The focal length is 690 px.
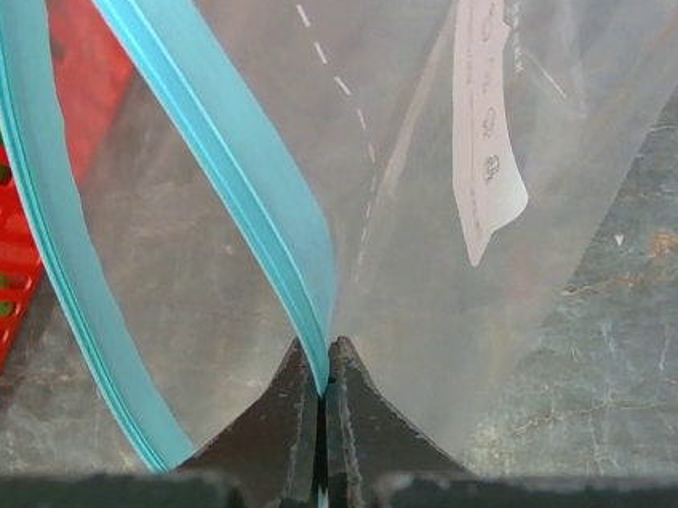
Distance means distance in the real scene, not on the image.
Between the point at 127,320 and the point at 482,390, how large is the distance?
182 millimetres

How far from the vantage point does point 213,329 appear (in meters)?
0.348

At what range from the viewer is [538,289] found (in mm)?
330

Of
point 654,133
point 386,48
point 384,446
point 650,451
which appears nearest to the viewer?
point 384,446

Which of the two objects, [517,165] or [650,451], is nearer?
[650,451]

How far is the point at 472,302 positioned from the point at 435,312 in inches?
0.71

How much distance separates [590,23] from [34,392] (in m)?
0.340

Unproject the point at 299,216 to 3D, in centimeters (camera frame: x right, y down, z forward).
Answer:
(-0.6, -0.6, 10.8)

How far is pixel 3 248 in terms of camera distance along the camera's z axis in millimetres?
316

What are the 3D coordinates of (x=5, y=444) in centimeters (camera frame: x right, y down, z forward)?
(-17.3, 9.9, 35.3)

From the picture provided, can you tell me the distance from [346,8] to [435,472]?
32.8 centimetres

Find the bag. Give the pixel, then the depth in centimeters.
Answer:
(568, 63), 34.5 centimeters

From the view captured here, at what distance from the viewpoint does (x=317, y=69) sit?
36.4 cm

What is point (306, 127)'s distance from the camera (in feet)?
1.180

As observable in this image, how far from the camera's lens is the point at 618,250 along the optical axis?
0.328 meters

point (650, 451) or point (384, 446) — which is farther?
point (650, 451)

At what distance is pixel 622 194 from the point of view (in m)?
0.332

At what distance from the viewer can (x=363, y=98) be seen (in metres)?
0.358
